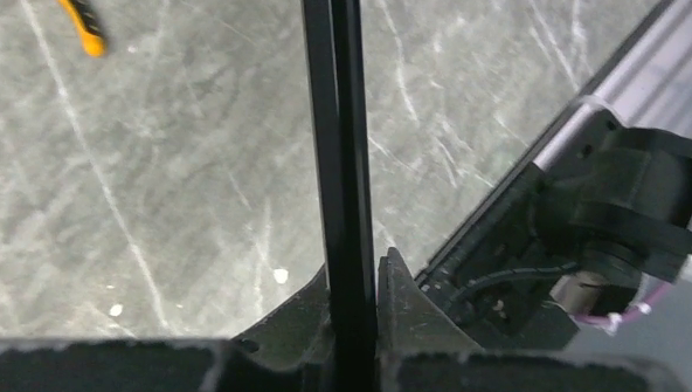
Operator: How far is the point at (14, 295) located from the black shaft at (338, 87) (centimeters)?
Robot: 33.7
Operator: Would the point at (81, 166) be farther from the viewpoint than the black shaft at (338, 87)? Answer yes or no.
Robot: Yes
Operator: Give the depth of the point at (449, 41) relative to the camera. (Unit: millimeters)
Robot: 393
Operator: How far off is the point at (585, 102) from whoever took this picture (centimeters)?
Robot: 40.9
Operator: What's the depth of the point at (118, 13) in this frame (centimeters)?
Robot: 35.0
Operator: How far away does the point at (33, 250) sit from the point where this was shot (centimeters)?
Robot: 33.4
